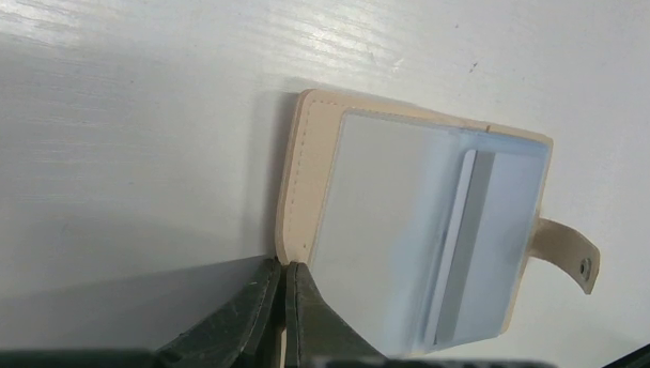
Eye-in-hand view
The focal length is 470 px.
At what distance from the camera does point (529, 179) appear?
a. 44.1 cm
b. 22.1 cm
b. 22.1 cm

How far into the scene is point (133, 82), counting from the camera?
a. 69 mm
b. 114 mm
b. 114 mm

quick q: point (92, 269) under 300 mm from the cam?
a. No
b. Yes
b. Yes

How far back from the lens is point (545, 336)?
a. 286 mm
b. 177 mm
a. 286 mm

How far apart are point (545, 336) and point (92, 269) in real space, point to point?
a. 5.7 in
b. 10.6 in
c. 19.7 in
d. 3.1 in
b. 10.6 in

